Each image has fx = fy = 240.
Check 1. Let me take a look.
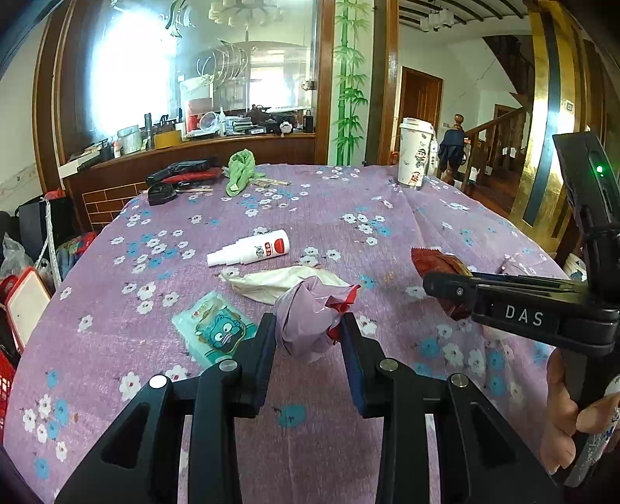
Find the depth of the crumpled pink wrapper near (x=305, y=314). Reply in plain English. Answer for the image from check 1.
The crumpled pink wrapper near (x=305, y=314) sits about 4.4 inches away.

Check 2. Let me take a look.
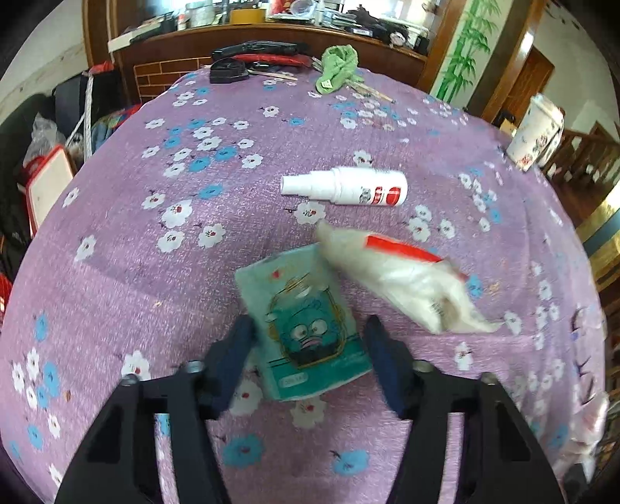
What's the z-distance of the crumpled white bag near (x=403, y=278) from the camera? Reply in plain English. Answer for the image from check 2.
4.5 inches.

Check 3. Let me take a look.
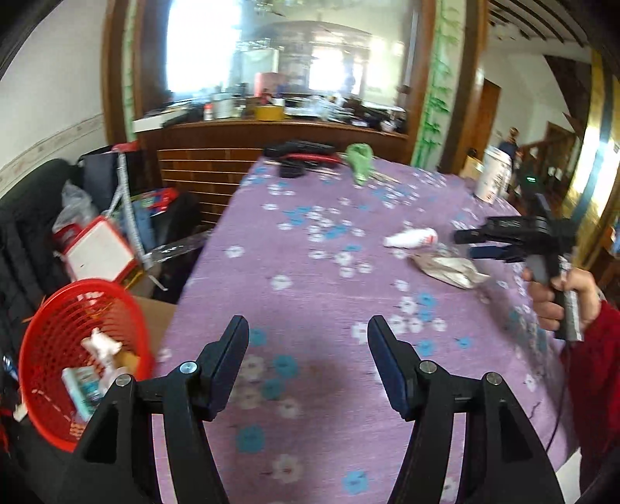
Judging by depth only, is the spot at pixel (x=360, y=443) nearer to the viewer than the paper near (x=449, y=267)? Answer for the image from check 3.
Yes

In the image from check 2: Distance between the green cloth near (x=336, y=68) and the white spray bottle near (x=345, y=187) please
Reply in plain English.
About 12.0 inches, straight-line.

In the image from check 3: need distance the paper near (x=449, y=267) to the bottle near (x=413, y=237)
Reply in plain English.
Close to 3.3 inches.

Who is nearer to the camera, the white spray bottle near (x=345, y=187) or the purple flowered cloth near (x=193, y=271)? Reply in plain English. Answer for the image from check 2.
It looks like the purple flowered cloth is nearer.

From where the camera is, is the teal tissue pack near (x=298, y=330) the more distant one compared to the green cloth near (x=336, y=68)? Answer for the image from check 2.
No

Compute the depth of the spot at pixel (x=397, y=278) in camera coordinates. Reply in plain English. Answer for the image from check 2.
Roughly 4.5 inches.

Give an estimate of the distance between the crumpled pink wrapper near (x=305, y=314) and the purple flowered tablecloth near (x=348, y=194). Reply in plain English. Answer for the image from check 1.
That's roughly 16.7 inches.

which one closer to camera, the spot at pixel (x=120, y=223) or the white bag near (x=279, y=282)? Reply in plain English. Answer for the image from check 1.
Closer: the white bag near (x=279, y=282)

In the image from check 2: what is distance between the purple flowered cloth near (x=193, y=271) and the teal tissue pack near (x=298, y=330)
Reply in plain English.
Roughly 3.1 inches in a straight line.

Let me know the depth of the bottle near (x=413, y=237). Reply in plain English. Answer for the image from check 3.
Roughly 13.9 inches from the viewpoint.

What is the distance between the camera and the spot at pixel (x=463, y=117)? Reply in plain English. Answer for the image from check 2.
Somewhere near 16.2 inches.

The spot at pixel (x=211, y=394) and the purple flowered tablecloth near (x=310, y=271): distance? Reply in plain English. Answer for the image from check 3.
Close to 9.7 inches.

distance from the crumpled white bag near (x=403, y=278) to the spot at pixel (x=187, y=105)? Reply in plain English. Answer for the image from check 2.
Just about 13.2 inches.

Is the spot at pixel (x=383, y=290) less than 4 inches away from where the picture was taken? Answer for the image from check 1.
No

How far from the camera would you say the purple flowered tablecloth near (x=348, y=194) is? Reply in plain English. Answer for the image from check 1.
Depth: 19.4 inches.

